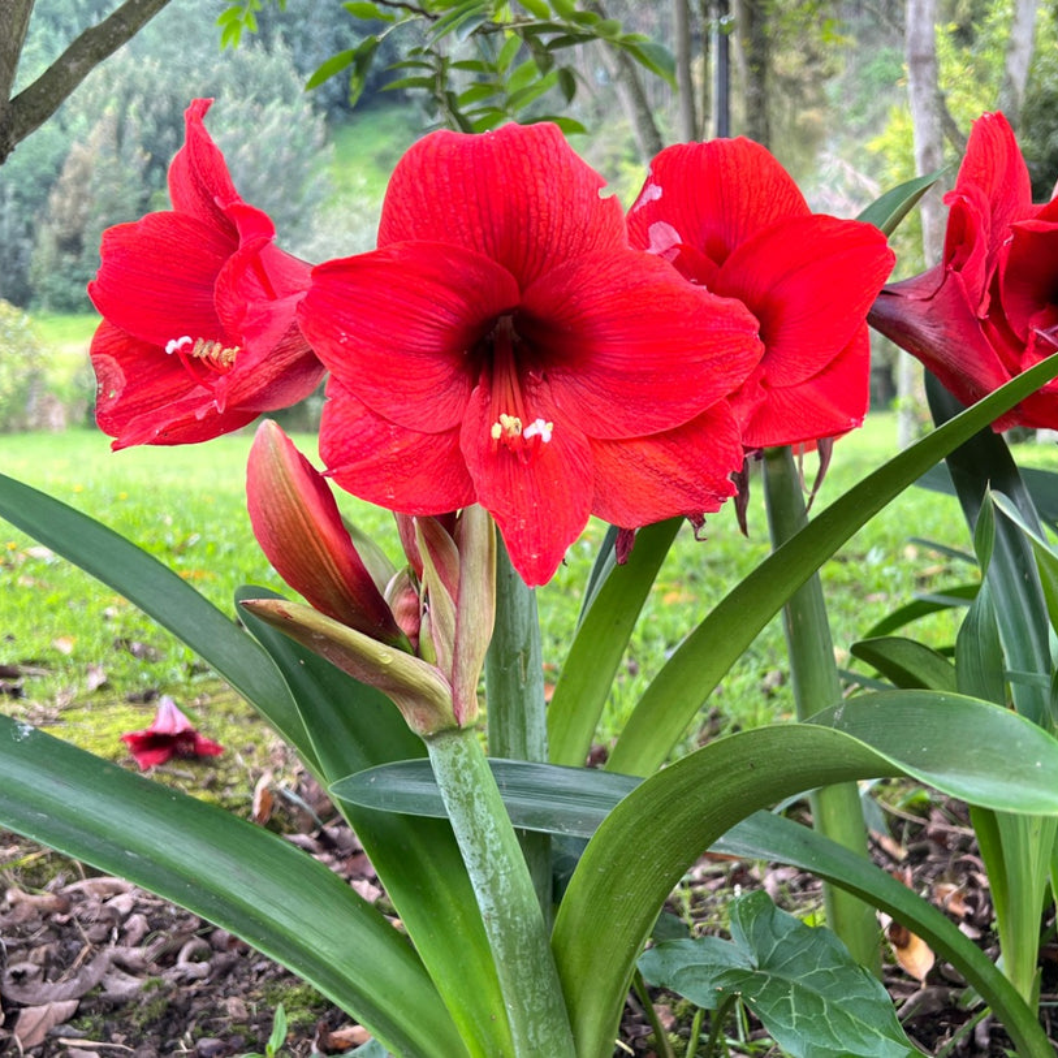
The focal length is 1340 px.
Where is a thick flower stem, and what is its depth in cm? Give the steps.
Location: (816, 699)
Opposite edges: (774, 448), (868, 966)
Apparent size = sqrt((868 - 774)**2 + (966 - 448)**2) = 526 px
True size ~ 25.2 cm
Distance = focal length * true size / apparent size = 1340 * 25.2 / 526 = 64.2 cm
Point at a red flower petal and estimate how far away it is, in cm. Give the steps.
Location: (502, 198)
Opposite edges: (389, 186), (622, 216)
Apparent size = sqrt((622 - 389)**2 + (216 - 186)**2) = 235 px
True size ~ 7.5 cm
Distance = focal length * true size / apparent size = 1340 * 7.5 / 235 = 42.8 cm
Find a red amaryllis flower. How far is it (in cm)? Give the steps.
Location: (525, 352)
Opposite edges: (363, 254), (728, 495)
Apparent size = sqrt((728 - 363)**2 + (495 - 254)**2) = 437 px
True size ~ 14.1 cm
Distance = focal length * true size / apparent size = 1340 * 14.1 / 437 = 43.2 cm
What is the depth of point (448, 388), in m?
0.441
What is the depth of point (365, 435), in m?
0.422
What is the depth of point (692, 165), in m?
0.487
